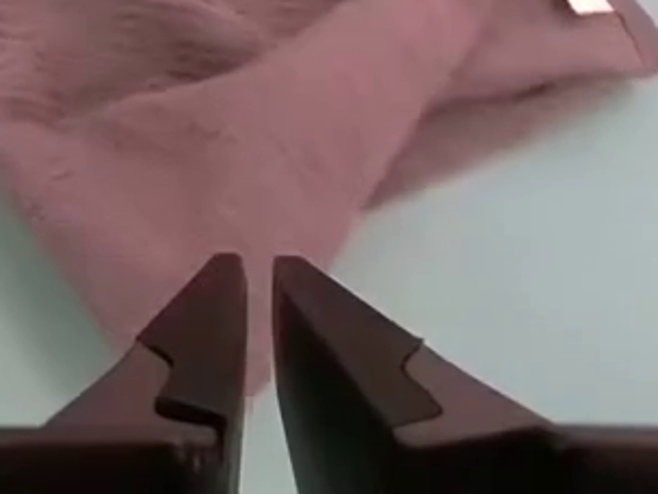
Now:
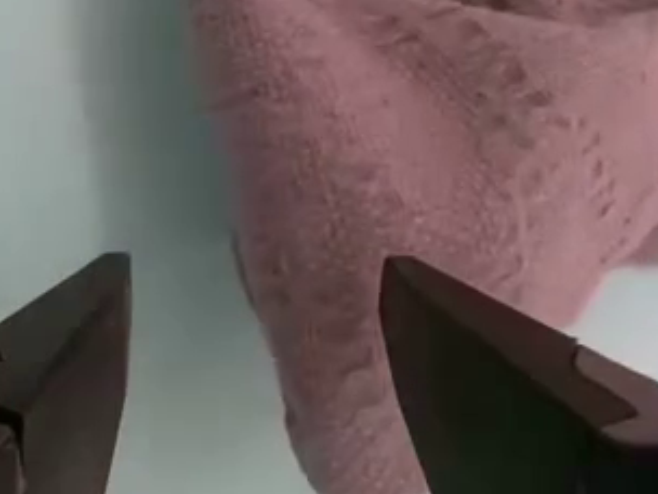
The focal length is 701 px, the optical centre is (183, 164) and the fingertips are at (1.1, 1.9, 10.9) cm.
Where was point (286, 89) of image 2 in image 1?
[51, 199]
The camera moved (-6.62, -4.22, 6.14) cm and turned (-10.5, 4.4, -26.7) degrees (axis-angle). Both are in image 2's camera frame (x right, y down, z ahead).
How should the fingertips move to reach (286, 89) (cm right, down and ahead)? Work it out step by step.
In image 1: (51, 199)
Lens distortion: small
Corrected for the turn = (51, 199) rotated by (10.5, -4.4, 26.7) degrees = (22, -4)
Disparity in x = 22 - 286 = -264 px
Pixels from centre = 22 - 183 = -161 px
Depth = (focal length × move right - pixels from centre × move ahead) / disparity = (701 × (-6.62) - (-161) × 6.14) / (-264) = (-4640.62 - (-988.54)) / (-264) = -3652.08 / (-264) = 13.8 cm
Right of the camera = (x - centre x) × depth / focal length = (286 - 183) × 13.8 / 701 = 2.0 cm
Down from the camera = (y - centre y) × depth / focal length = (89 - 164) × 13.8 / 701 = -1.5 cm
Offset = (right, down, depth) - fingertips = (2.0, -1.5, 13.8) - (1.1, 1.9, 10.9) = (0.9, -3.4, 2.9) cm
Would closing now pinch that exact spot? no
